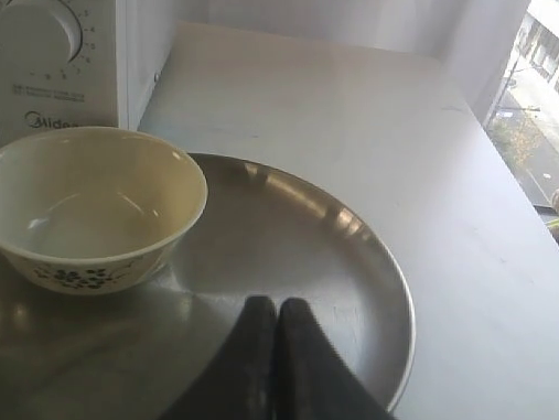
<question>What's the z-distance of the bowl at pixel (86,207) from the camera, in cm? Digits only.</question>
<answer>37.3</answer>
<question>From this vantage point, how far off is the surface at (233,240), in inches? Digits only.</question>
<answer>14.9</answer>
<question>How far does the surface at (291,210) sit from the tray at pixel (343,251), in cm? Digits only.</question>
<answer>5.6</answer>
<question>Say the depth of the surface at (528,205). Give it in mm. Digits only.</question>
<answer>475</answer>
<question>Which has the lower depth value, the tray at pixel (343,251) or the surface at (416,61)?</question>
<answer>tray at pixel (343,251)</answer>
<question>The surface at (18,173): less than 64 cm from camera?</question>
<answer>Yes</answer>
